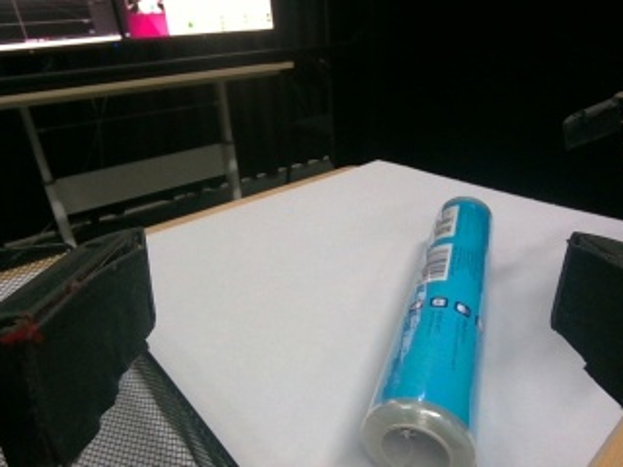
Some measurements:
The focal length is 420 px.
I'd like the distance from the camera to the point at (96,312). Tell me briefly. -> Maybe 7.0 cm.
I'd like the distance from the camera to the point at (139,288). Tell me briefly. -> Maybe 8.4 cm.
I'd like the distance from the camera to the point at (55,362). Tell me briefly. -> Maybe 6.1 cm.
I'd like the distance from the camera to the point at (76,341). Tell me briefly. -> Maybe 6.6 cm.
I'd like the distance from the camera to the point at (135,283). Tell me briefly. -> Maybe 8.3 cm.
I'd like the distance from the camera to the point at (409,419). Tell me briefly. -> Maybe 20.8 cm.
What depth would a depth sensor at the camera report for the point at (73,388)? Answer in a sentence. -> The camera is 6.5 cm from the point at (73,388).
